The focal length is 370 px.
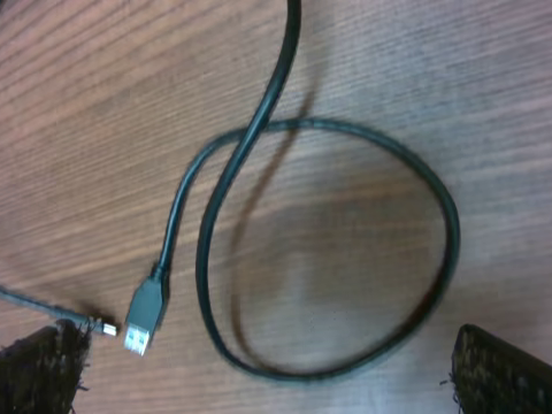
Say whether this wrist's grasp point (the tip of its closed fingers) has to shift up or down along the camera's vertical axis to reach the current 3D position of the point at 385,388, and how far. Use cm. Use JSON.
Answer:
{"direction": "down", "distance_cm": 4.5}

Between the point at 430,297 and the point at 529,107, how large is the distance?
3.23 inches

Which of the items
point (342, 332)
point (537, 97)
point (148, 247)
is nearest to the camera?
point (537, 97)

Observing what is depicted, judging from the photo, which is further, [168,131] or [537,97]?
[168,131]

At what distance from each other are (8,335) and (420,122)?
0.837 feet

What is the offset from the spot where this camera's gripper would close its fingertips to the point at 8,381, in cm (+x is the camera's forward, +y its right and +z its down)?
(-2.9, -4.7, -0.3)

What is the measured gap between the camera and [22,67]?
7.92 inches

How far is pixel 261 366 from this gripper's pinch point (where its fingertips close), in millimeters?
93

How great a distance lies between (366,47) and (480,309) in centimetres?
11.6

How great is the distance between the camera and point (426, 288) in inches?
6.06

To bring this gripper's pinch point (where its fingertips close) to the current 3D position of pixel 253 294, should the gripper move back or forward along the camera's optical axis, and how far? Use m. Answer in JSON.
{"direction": "forward", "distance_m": 0.081}

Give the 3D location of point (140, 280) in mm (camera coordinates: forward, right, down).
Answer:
(192, -70, 38)

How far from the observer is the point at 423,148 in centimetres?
15.0

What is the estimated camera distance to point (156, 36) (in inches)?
6.99

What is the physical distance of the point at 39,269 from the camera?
0.210 metres

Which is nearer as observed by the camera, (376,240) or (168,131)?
(376,240)

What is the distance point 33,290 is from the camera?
0.213m

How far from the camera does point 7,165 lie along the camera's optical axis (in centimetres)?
21.0

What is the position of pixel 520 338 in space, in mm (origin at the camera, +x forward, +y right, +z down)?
(146, 96, 52)

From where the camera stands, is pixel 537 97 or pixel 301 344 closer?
pixel 537 97

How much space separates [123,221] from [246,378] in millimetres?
100

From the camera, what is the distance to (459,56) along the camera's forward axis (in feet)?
0.471

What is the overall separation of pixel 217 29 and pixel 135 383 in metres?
0.185

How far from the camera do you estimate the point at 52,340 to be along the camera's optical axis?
79 mm

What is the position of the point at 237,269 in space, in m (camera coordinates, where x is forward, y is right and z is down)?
(0.177, -0.018, 0.030)

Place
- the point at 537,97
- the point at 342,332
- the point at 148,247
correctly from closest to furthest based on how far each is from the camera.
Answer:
1. the point at 537,97
2. the point at 342,332
3. the point at 148,247
